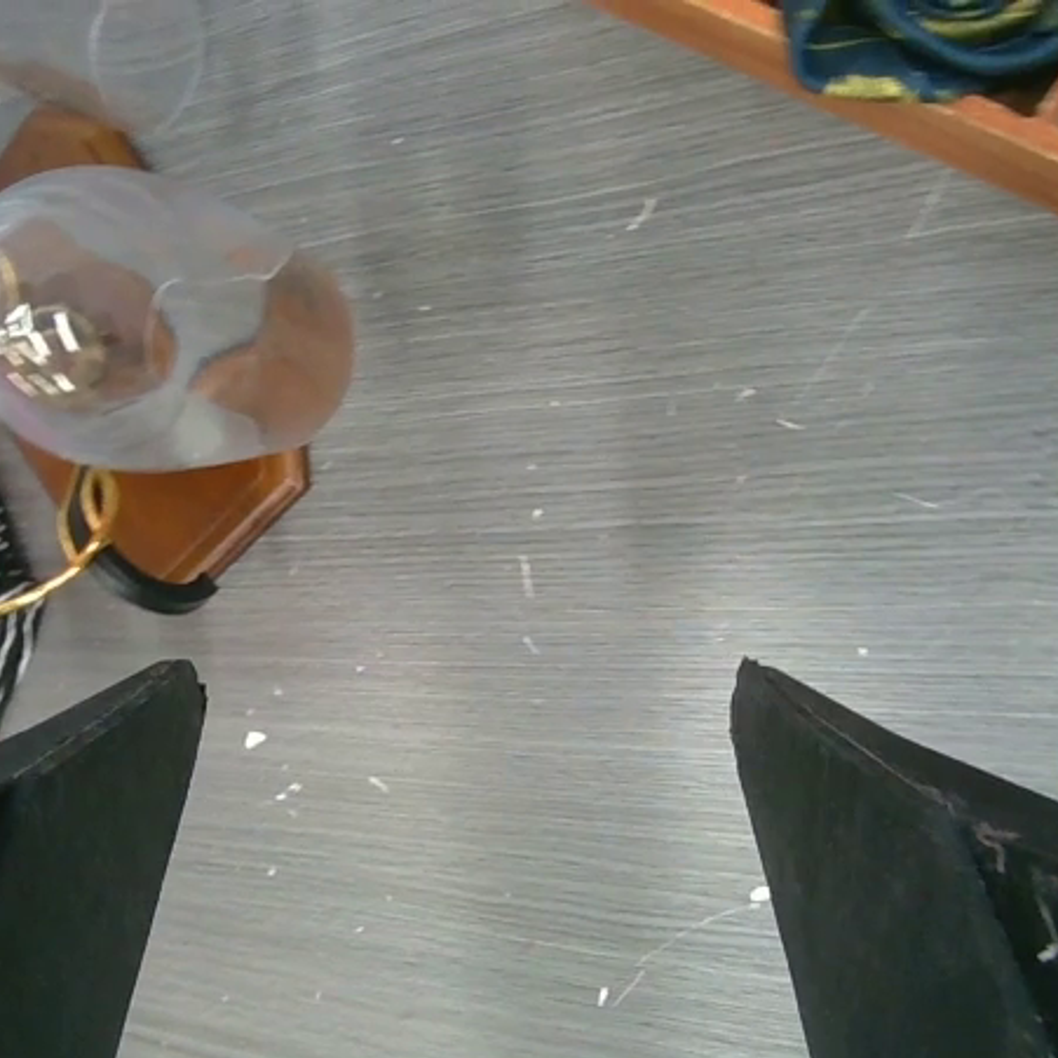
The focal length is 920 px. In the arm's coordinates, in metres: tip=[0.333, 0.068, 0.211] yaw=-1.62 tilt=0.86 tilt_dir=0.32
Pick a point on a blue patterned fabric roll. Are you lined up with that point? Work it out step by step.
Blue patterned fabric roll: pixel (855, 48)
Going straight down, the gripper lands at: (680, 578)
Offset right in the picture ≈ 0.054 m
Offset up in the picture ≈ 0.147 m
Picture right, in the arm's axes = (cos(yaw), sin(yaw)) = (cos(-1.62), sin(-1.62)) = (-0.049, -0.999)
Picture up, in the arm's axes = (-sin(yaw), cos(yaw)) = (0.999, -0.049)
Move = offset right × picture right + offset up × picture up = 0.054 × (-0.049, -0.999) + 0.147 × (0.999, -0.049) = (0.144, -0.061) m
Goal = tip + move = (0.333, 0.068) + (0.144, -0.061) = (0.477, 0.007) m
Length of the move = √(0.144² + (-0.061)²) = 0.156 m
Lined up (within 0.02 m)? 0.156 ≥ 0.02, so no
